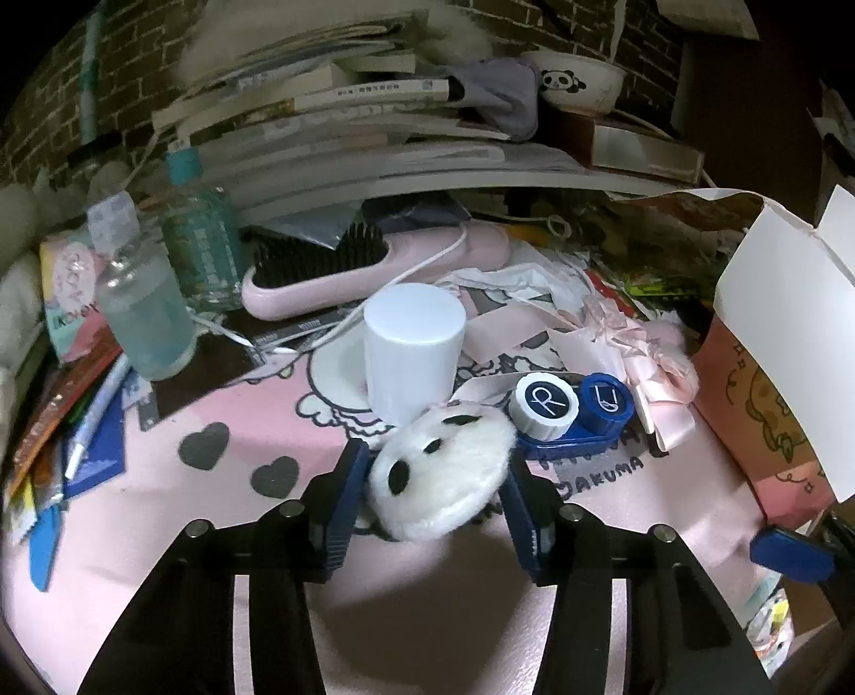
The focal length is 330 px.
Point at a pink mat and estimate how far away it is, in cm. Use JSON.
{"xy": [225, 497], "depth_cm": 11.0}
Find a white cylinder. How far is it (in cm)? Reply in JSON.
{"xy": [412, 350], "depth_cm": 11.1}
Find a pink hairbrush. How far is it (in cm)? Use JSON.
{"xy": [368, 267], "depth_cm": 19.0}
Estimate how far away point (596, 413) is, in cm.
12.7
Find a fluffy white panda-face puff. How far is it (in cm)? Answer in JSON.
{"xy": [440, 474], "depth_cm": 9.6}
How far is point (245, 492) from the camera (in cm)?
11.4
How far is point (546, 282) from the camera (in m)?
0.232
